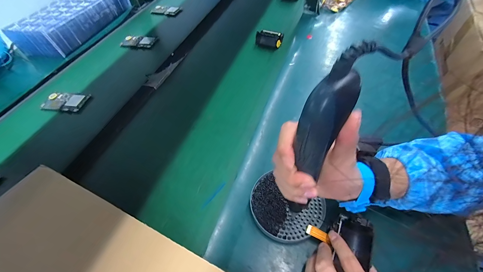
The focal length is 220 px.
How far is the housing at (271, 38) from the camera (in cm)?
65.8
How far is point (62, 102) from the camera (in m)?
0.59
